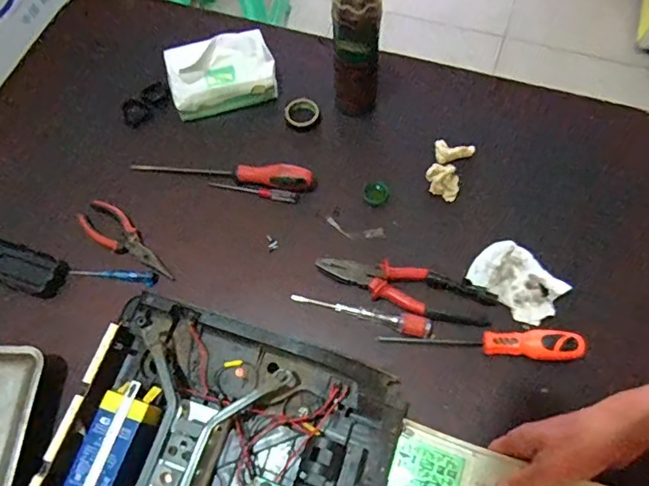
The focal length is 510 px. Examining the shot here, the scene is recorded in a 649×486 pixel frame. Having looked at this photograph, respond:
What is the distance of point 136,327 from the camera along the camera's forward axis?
0.57m

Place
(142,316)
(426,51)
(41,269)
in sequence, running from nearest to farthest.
(142,316) → (41,269) → (426,51)

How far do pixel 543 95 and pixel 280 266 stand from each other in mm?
457

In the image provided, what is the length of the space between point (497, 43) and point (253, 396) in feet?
4.83

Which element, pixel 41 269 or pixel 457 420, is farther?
pixel 41 269

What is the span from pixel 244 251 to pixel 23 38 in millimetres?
946

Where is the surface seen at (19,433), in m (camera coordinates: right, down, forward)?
(-0.319, 0.200, 0.534)

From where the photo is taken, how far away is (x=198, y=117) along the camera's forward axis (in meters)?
0.72

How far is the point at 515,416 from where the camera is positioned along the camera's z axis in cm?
54.6

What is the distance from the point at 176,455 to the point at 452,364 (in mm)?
306

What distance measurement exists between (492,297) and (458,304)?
1.62 inches

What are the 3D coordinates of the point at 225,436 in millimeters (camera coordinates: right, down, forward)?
(-104, 202, 533)

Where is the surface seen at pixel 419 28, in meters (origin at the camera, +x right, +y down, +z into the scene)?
(0.307, -0.698, 1.658)

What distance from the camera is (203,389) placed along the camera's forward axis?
0.54 metres

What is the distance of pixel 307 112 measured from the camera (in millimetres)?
724

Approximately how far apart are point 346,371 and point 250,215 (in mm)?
245

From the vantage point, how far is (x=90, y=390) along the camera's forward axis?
0.54 meters

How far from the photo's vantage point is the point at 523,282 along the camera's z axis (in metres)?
0.59

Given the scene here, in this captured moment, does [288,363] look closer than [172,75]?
Yes

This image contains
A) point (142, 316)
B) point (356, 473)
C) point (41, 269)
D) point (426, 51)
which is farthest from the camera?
point (426, 51)

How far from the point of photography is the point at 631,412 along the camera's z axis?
1.393ft

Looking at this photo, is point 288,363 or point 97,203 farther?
point 97,203

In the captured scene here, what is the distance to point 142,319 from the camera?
56.6 centimetres
